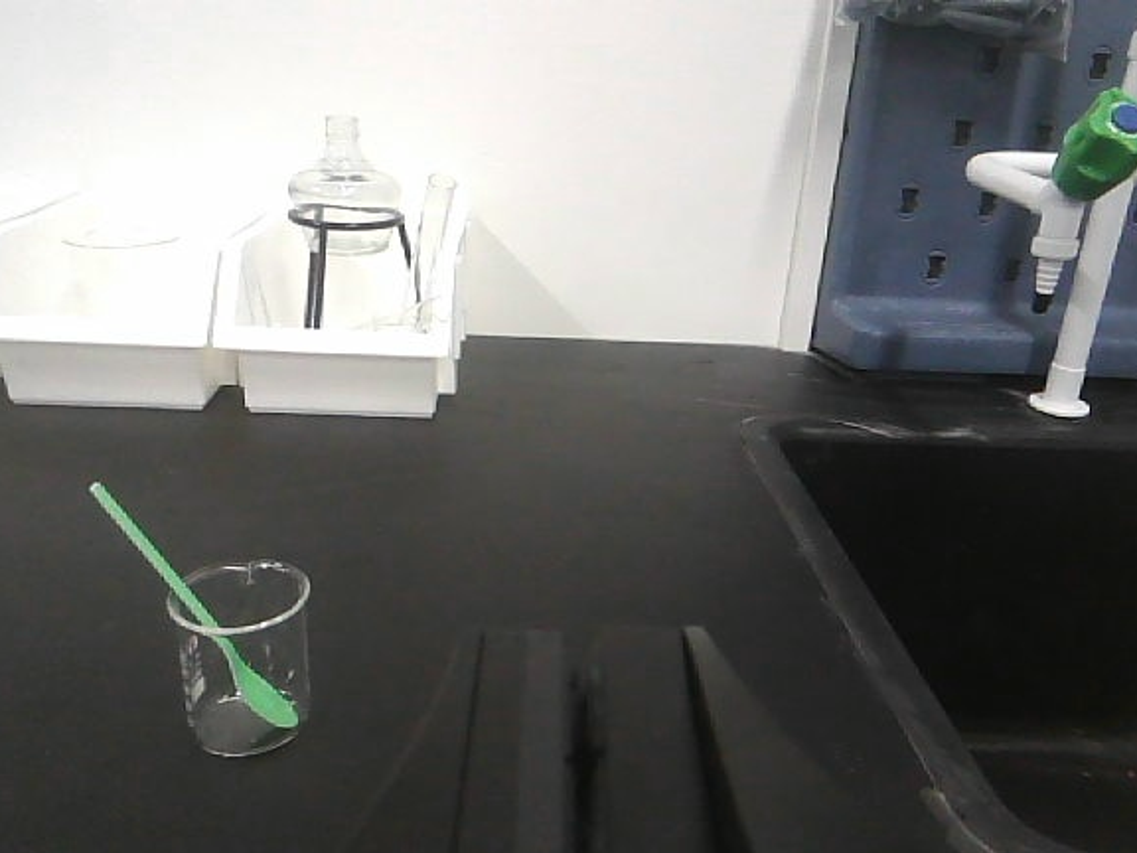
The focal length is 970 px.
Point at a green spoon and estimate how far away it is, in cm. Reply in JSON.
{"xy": [190, 595], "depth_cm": 36.4}
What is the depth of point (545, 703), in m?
0.099
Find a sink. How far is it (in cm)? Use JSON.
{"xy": [1017, 595], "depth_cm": 75.9}
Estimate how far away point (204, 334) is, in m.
0.638
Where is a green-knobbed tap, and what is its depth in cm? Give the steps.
Location: (1106, 139)
Opposite edges: (1078, 120), (1133, 171)
Size in pixels = √((1133 - 1078)² + (171 - 120)²) = 75 px
Actual size ≈ 3.9 cm
Depth = focal length × actual size / size in pixels = 970 × 3.9 / 75 = 50.4 cm
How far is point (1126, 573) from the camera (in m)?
0.758
